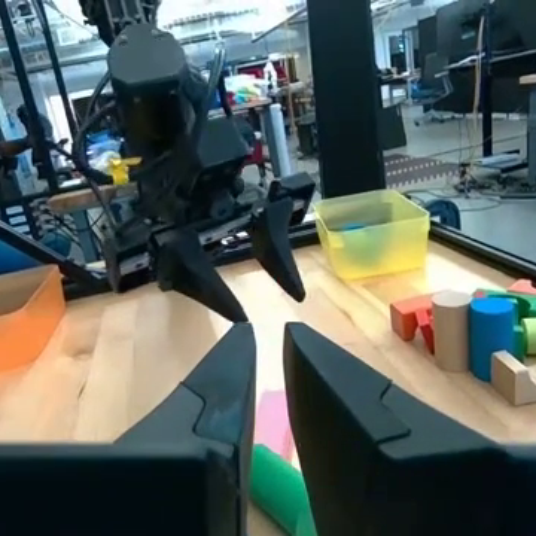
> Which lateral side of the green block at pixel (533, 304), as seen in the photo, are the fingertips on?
left
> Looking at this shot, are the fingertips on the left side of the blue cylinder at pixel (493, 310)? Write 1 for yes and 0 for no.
1
